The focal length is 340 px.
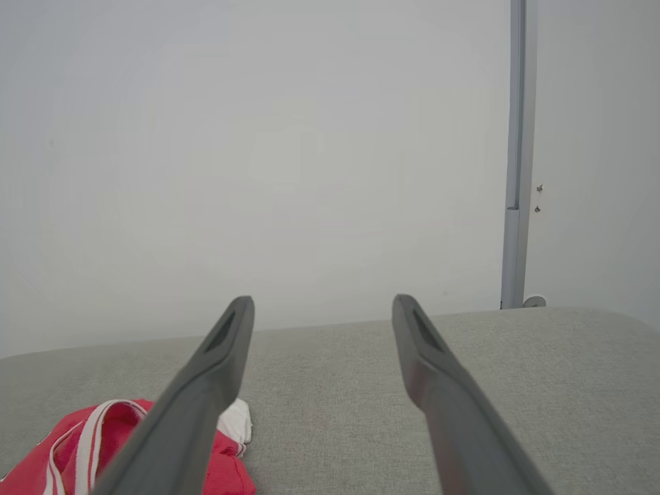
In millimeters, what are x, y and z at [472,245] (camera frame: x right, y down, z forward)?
(255, -4, 623)

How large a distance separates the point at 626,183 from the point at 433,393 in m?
0.764

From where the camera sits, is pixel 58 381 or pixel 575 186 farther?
pixel 575 186

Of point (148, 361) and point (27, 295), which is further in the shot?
point (27, 295)

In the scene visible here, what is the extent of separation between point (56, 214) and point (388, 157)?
2.046 ft

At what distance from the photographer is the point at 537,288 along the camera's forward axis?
69.4 centimetres

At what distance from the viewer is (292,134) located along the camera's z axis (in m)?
0.563

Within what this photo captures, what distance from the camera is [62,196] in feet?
1.987

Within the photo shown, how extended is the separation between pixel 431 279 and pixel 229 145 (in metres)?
0.433

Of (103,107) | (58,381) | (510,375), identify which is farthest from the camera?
(103,107)

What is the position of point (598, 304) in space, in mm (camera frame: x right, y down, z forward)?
(545, 115, 704)

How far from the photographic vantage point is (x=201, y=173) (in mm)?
586

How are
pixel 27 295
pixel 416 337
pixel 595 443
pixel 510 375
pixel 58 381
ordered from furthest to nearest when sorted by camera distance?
pixel 27 295 → pixel 58 381 → pixel 510 375 → pixel 595 443 → pixel 416 337

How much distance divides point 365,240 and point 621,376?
15.21 inches

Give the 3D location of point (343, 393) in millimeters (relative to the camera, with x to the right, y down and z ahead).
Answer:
(14, 157, 367)

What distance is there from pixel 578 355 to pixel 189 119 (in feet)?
2.093

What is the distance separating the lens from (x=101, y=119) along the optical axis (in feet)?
1.837

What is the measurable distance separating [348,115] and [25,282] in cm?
73.1

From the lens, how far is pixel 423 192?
59.2 cm

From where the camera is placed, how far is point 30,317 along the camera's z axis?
697 mm

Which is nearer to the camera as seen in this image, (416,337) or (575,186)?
(416,337)

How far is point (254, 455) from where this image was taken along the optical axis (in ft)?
1.007

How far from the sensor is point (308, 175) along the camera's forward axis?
585 mm
